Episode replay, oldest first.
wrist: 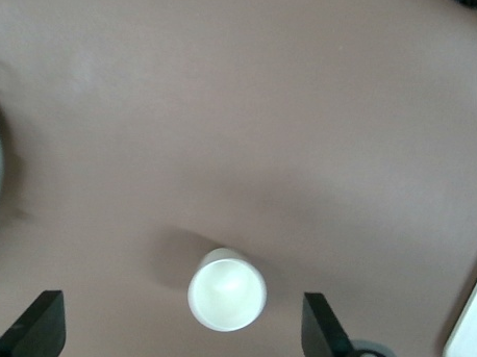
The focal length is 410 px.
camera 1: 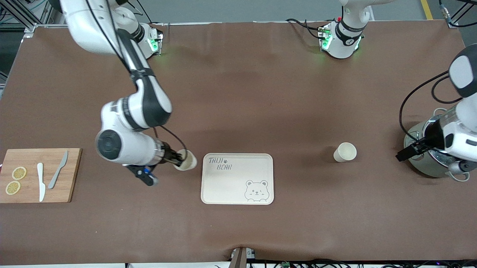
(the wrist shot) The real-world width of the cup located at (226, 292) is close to 81 mm.
